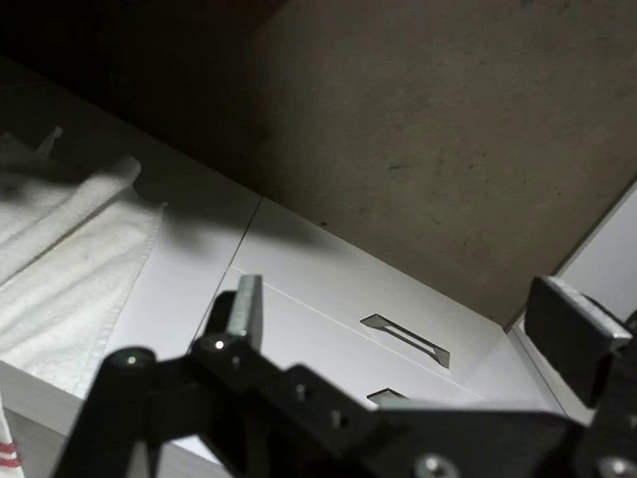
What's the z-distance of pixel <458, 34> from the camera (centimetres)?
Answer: The camera sees pixel <458, 34> at a depth of 98.9 centimetres.
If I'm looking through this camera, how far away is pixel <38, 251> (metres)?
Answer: The camera sees pixel <38, 251> at a depth of 0.592 metres.
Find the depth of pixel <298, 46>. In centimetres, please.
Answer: The range from the camera to pixel <298, 46> is 104.5 centimetres.
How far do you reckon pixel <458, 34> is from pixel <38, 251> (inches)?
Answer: Measured in 3D, the distance from pixel <458, 34> to pixel <38, 251> is 33.7 inches.
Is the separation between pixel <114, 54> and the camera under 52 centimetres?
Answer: No.
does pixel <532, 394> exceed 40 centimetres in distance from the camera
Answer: Yes.
